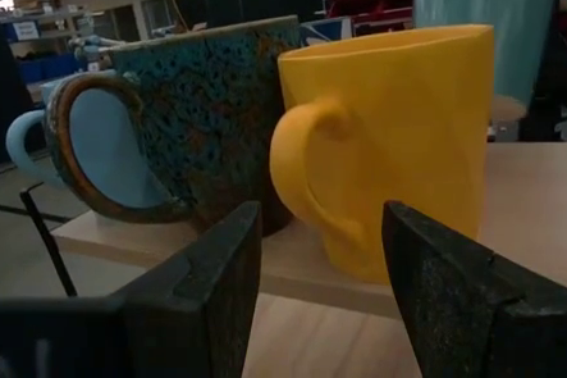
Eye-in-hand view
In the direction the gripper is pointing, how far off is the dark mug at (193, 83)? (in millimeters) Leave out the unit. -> 87
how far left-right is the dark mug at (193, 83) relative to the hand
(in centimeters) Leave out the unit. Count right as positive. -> -5
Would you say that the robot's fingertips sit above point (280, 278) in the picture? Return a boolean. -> True
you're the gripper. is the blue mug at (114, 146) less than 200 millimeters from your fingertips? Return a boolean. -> True
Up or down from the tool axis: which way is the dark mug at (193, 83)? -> up
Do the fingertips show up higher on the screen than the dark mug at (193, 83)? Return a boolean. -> False
